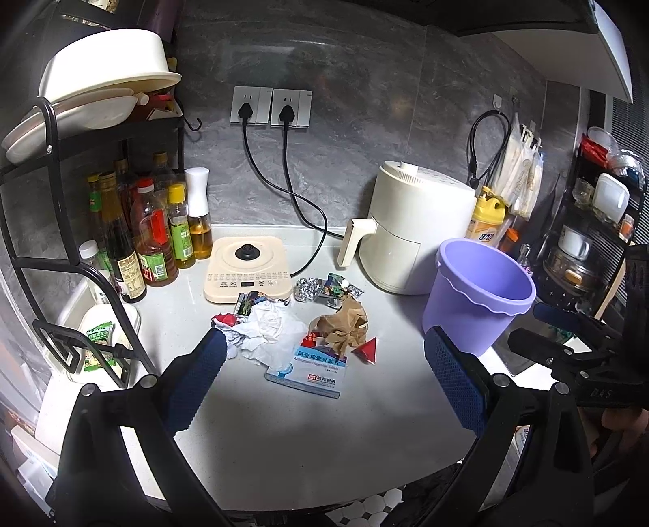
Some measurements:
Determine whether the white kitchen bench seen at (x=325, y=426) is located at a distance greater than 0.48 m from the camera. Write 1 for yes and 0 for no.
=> 0
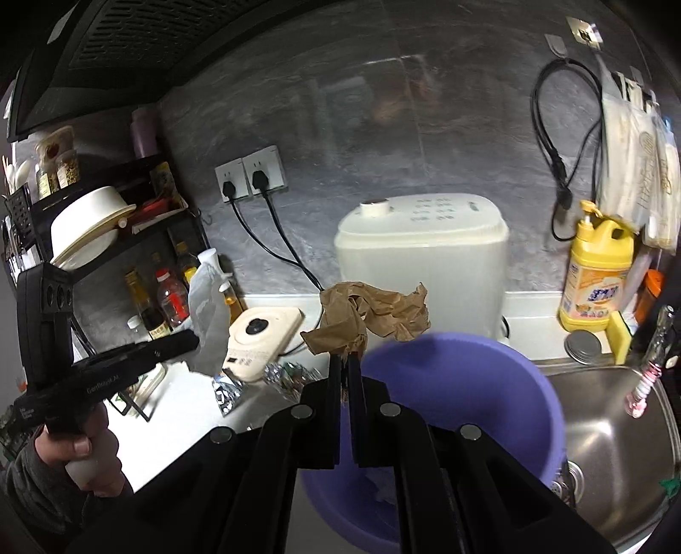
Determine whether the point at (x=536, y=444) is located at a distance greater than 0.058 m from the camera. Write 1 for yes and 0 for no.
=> 1
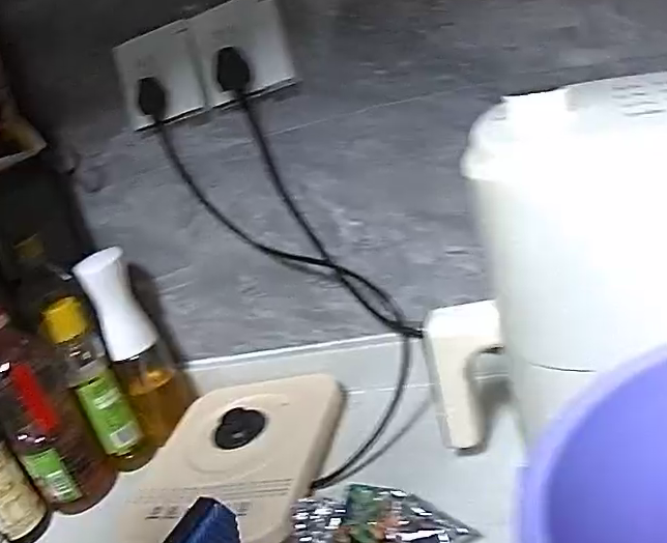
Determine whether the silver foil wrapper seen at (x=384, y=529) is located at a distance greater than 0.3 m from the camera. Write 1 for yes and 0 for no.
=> 1
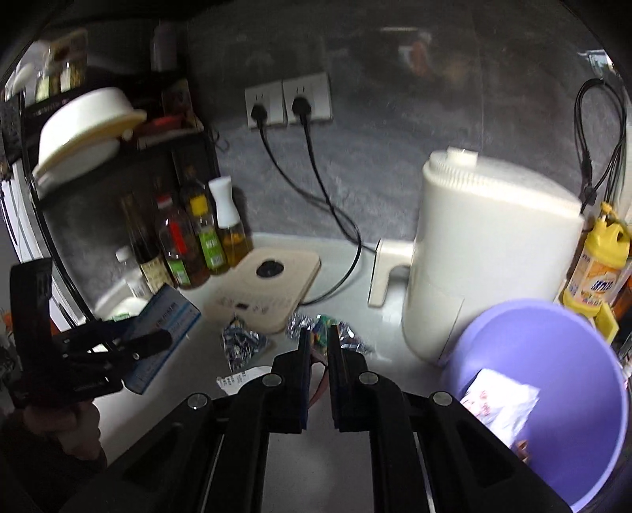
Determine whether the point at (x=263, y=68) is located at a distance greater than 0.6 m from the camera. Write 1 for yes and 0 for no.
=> 0
